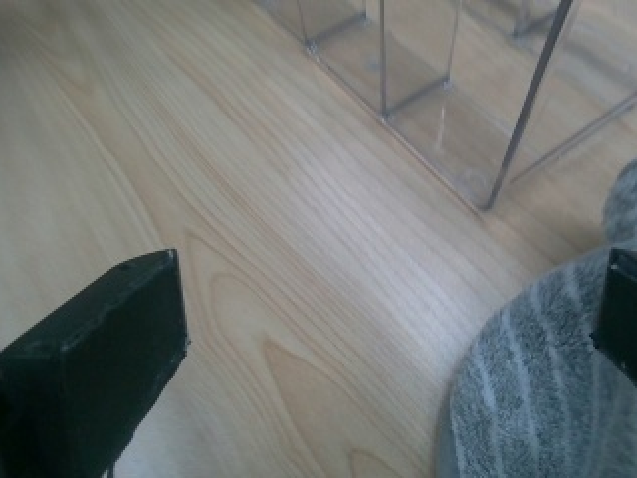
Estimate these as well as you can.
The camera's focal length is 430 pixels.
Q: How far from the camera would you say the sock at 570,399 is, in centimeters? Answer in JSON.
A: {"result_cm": 13.4}
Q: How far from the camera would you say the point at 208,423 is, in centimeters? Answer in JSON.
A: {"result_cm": 17.8}
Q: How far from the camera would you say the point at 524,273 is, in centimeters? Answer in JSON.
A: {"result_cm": 18.6}
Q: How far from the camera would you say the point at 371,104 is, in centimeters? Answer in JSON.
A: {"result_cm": 24.7}
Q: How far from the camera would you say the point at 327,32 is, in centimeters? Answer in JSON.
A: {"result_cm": 28.2}
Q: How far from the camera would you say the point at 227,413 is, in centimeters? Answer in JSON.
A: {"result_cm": 17.8}
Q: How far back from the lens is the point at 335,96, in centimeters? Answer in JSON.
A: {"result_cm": 25.4}
